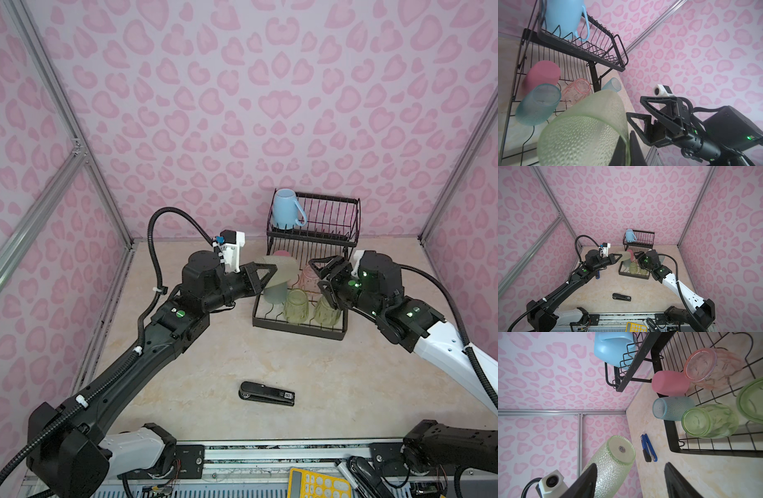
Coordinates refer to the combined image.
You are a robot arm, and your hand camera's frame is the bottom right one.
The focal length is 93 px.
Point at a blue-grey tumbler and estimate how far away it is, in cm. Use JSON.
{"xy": [673, 408], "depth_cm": 25.3}
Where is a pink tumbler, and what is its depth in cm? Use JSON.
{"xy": [669, 383], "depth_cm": 27.2}
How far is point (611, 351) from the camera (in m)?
0.24
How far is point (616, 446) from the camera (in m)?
0.15
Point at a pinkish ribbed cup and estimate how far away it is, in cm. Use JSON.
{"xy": [706, 365], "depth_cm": 18.4}
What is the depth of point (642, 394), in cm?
61.2
